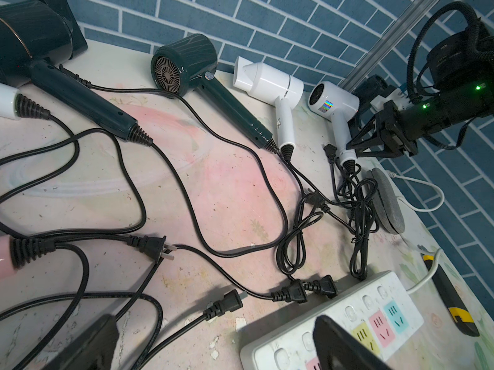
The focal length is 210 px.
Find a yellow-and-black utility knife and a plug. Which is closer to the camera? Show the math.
Yellow-and-black utility knife: at (450, 297), depth ≈ 39.5 cm
Plug: at (230, 303), depth ≈ 21.8 cm
Compare the depths: 21.8 < 39.5
Answer: plug
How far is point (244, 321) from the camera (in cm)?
23.8
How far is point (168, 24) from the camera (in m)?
0.396
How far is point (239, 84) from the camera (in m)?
0.437
